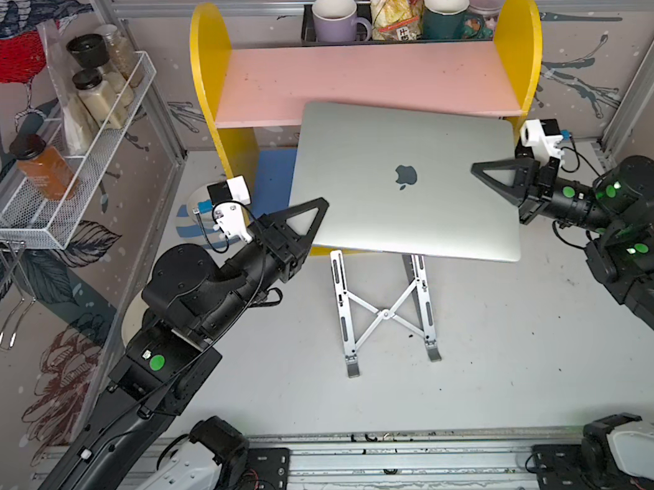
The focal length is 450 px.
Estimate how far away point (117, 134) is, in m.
0.821
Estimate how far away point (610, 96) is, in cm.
119.9
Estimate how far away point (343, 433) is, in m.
0.812
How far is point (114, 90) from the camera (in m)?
0.821
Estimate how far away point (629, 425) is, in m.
0.650
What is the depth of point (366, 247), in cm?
57.6
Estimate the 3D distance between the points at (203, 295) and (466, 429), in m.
0.595
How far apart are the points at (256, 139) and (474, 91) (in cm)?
49.7
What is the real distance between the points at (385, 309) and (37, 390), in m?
0.610
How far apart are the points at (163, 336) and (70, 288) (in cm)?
50.0
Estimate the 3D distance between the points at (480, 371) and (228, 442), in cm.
46.6
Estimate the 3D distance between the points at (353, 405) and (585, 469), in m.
0.390
